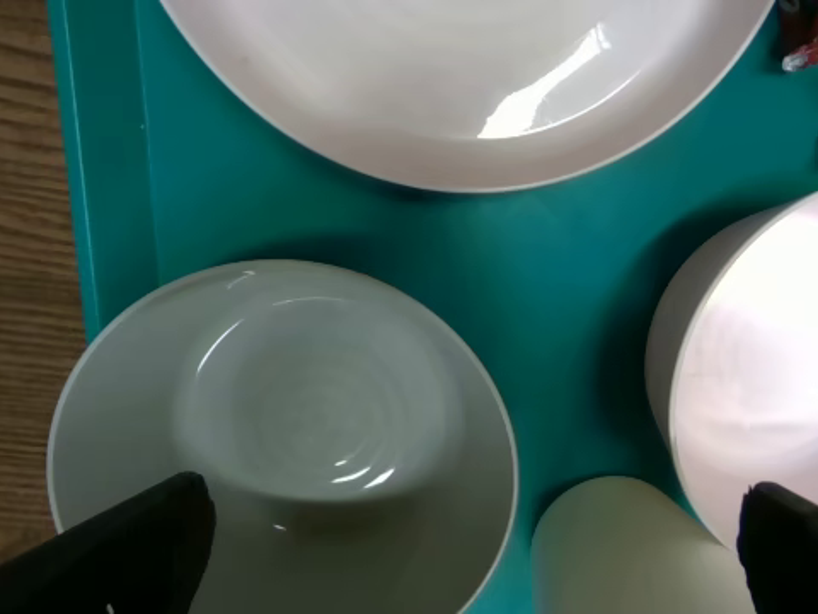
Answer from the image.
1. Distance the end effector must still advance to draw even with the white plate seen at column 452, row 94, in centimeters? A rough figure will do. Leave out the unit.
11
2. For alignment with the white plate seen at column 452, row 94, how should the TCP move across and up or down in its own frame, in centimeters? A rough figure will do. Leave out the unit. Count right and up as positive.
(-1, 6)
